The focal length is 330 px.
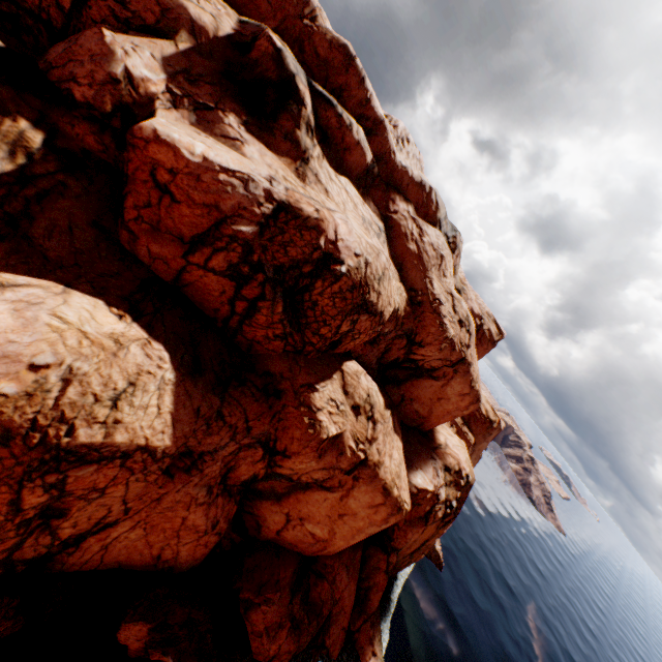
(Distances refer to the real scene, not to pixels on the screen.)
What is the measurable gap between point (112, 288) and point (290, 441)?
12.3m

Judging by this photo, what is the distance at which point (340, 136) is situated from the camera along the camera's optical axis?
25.2 meters

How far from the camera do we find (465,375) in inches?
1341

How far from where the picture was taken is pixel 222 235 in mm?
16641

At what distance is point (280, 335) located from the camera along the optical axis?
19.5 meters

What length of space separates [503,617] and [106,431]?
233 ft

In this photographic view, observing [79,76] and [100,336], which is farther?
[79,76]

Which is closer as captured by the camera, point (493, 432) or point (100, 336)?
point (100, 336)

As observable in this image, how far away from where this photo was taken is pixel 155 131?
49.1ft

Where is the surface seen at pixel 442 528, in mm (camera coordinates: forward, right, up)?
(35406, 11894, -21078)

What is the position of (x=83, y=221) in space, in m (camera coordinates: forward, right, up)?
(15.34, -11.48, 5.06)

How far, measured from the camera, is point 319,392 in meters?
21.0

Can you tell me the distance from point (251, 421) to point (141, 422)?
7.10 meters

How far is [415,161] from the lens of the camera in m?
38.7

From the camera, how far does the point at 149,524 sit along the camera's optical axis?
17.5 meters

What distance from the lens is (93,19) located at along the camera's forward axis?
1809 cm

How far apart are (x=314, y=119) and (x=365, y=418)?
70.7 feet

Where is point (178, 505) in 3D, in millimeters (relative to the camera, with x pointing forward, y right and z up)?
(17531, -8081, -9231)

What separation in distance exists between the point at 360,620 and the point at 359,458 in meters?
19.1

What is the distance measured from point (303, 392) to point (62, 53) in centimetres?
2128

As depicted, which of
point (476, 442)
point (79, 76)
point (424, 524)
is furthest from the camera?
point (476, 442)

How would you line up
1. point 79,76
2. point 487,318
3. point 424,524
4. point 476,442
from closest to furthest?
point 79,76
point 424,524
point 487,318
point 476,442

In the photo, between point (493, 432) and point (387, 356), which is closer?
point (387, 356)
